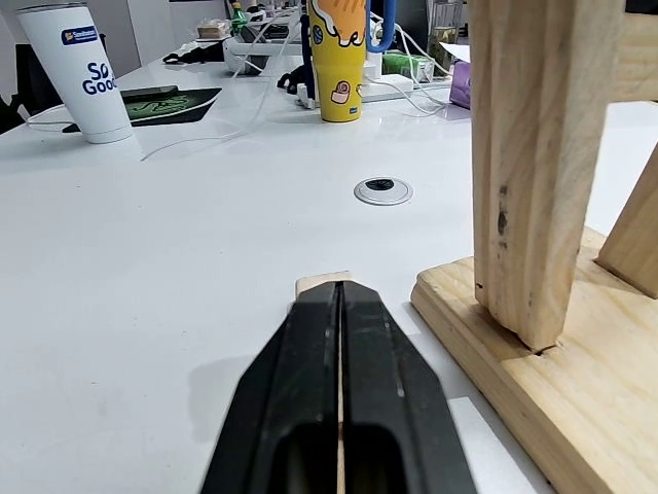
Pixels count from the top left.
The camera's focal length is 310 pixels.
[INFO] pixel column 519, row 435 observed depth: 13.3 cm
[INFO] pixel column 112, row 412 observed depth: 15.2 cm
[INFO] pixel column 170, row 467 observed depth: 13.3 cm
[INFO] pixel column 209, row 407 observed depth: 15.2 cm
[INFO] pixel column 557, row 103 observed depth: 8.2 cm
[INFO] pixel column 251, row 321 observed depth: 19.2 cm
[INFO] depth at pixel column 207, row 171: 37.7 cm
[INFO] 3D distance between pixel column 170, row 467 and pixel column 557, row 103: 18.9 cm
